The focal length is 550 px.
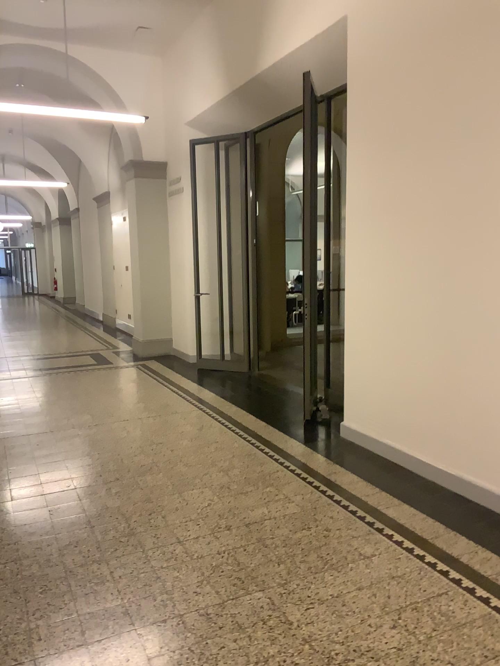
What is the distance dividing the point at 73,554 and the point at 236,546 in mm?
852

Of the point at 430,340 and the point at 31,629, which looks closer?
the point at 31,629

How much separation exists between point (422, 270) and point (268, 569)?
219 cm

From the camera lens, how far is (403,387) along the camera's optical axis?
4.03 metres

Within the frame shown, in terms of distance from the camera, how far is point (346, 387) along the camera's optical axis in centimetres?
464

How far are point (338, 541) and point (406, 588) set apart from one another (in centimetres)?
50

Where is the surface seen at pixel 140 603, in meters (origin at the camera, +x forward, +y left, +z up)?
(2.46, 0.48, -1.24)

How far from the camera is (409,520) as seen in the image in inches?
126

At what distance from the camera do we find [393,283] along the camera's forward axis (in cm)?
405

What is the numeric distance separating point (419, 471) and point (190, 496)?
160 cm

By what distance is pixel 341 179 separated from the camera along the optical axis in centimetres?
457

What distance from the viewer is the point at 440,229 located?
141 inches

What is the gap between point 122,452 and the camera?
14.2 feet

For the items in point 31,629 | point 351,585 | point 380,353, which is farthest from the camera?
point 380,353

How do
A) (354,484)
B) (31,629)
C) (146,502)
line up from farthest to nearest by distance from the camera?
(354,484) > (146,502) > (31,629)

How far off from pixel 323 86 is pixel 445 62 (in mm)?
1371

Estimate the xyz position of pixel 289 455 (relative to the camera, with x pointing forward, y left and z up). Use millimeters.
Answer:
(4305, -312, -1010)

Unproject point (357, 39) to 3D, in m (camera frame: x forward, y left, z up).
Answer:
(4.20, -0.82, 2.18)

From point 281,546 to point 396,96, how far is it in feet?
10.0

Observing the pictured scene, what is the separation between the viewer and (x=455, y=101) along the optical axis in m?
3.38

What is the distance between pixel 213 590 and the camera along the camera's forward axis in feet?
8.38

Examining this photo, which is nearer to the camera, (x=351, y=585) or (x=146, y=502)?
(x=351, y=585)
